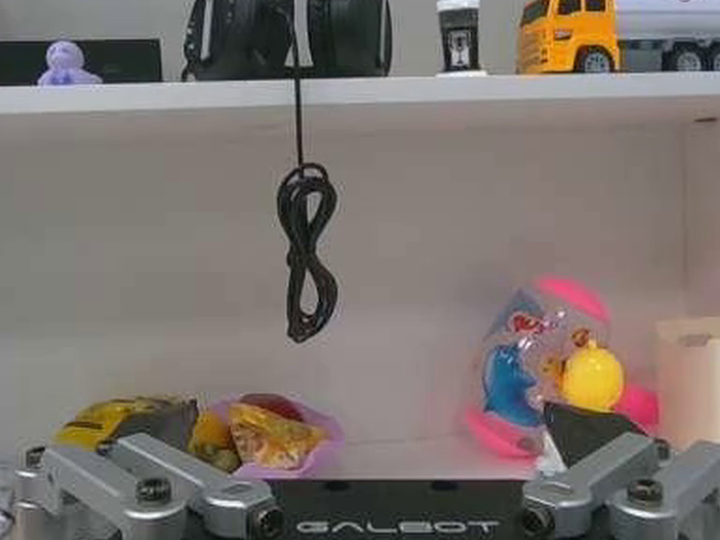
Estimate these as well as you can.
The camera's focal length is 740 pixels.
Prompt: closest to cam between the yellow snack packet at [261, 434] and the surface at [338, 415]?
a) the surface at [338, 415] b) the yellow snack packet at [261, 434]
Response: b)

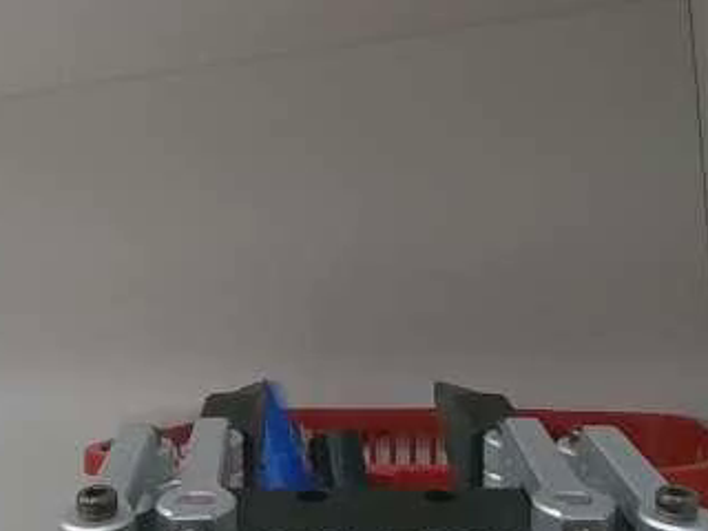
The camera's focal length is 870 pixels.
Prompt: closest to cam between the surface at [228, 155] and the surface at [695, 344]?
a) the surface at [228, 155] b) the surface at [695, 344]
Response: b)

